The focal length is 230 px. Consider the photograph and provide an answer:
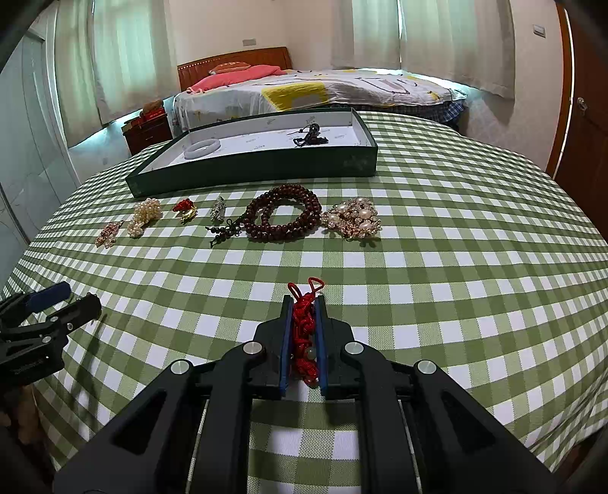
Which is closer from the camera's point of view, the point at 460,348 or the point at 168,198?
the point at 460,348

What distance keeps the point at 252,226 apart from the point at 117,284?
0.136 metres

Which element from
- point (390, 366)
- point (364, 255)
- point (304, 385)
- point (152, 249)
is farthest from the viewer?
point (152, 249)

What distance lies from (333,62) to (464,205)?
2.337m

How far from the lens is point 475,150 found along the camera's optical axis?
1.042 ft

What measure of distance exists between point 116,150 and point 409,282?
2.787 metres

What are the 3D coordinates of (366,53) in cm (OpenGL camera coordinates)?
(51.2, 158.4, -140.9)

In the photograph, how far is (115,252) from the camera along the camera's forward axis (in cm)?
18.8

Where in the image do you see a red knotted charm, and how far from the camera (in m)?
(304, 323), 0.114 m

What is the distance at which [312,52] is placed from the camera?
6.408 ft

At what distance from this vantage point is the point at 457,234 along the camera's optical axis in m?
0.166

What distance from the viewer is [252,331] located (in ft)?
0.407

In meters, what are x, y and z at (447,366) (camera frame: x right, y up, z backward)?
(0.076, -0.064, -0.095)

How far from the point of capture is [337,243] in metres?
0.170

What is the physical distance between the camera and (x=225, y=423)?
0.045 meters

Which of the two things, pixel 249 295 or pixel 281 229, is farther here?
pixel 281 229

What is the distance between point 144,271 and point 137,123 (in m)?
2.251

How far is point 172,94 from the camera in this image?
173.6 centimetres
